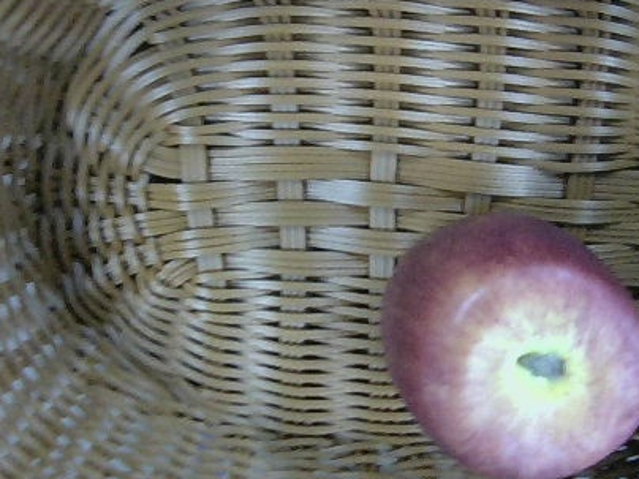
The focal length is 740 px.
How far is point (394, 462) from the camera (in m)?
0.258
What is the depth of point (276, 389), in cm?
25.5
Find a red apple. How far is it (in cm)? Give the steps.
Position in the image: (519, 348)
Endpoints: (435, 231), (597, 463)
Size in pixels = √((597 − 435)² + (463 − 231)²) = 283 px
True size ≈ 7.4 cm
Distance = focal length × true size / size in pixels = 740 × 7.4 / 283 = 19.3 cm
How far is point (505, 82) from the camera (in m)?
0.229
